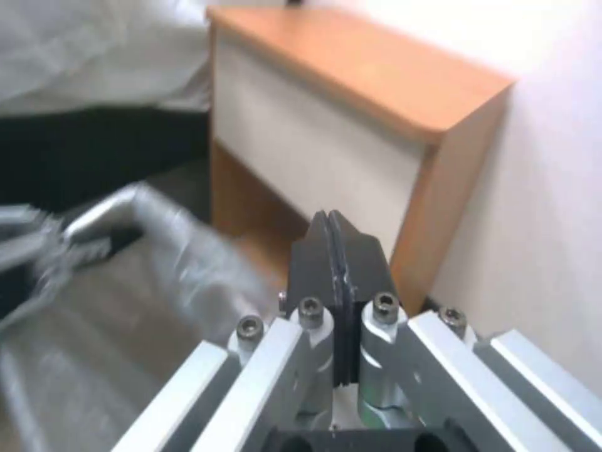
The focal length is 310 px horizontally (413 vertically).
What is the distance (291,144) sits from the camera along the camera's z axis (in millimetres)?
434

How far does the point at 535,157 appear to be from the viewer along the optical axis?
521 millimetres

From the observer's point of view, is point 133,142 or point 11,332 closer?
point 11,332

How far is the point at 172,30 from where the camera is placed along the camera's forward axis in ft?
1.627

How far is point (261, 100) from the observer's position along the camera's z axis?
449 millimetres

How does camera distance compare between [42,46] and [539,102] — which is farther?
[539,102]

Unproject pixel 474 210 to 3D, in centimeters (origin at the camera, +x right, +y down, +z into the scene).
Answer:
(35.1, -2.2, 61.4)

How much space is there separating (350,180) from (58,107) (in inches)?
16.10

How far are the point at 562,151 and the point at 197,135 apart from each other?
662 millimetres

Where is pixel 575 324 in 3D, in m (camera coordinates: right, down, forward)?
(0.503, 0.137, 0.553)

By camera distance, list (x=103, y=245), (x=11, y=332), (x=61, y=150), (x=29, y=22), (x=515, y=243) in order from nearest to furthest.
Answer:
(x=11, y=332) < (x=103, y=245) < (x=29, y=22) < (x=61, y=150) < (x=515, y=243)

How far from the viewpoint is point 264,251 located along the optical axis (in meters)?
0.707

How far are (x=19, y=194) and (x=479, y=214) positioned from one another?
794 mm

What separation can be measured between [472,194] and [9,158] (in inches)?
30.48

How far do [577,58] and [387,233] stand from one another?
0.380 meters

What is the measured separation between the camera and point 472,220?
24.42 inches

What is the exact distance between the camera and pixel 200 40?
0.531m

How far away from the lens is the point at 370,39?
52.1 centimetres

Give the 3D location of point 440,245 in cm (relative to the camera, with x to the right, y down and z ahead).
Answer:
(25.9, 2.9, 56.6)

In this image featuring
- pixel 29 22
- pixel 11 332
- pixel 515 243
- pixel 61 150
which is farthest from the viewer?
pixel 515 243

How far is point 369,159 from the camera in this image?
0.353 m

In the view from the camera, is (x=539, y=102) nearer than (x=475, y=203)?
Yes

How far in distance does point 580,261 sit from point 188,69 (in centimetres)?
73.0
